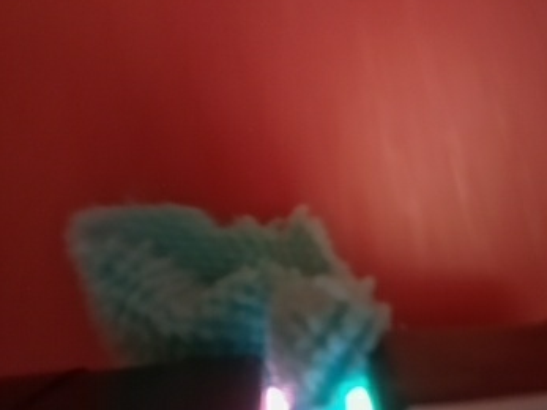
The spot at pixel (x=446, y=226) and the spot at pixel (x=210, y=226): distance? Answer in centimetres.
approximately 3.5 centimetres

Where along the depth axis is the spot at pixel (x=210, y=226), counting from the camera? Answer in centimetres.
approximately 7.7 centimetres

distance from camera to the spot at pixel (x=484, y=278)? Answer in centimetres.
approximately 7.7 centimetres

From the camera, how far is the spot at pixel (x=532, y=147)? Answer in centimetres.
approximately 7.5 centimetres

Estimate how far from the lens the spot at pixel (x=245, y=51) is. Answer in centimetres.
approximately 7.8 centimetres

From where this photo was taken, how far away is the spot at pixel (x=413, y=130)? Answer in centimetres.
approximately 7.7 centimetres

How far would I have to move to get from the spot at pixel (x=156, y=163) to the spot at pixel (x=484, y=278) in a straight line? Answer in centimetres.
approximately 5.3 centimetres

